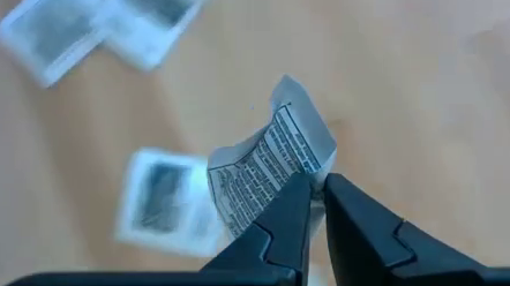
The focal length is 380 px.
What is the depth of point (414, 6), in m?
0.223
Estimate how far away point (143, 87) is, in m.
0.219
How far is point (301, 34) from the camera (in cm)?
22.2
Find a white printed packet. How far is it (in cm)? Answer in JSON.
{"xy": [169, 220], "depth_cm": 20.5}
